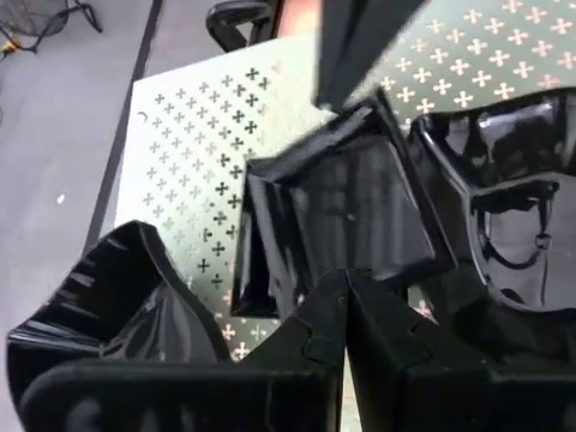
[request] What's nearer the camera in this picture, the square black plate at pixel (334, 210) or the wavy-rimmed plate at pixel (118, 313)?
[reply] the square black plate
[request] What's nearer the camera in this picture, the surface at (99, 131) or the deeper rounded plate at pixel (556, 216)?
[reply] the deeper rounded plate at pixel (556, 216)
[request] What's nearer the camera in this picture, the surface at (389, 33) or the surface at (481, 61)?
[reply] the surface at (389, 33)
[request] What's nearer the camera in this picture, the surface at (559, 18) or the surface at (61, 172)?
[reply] the surface at (559, 18)
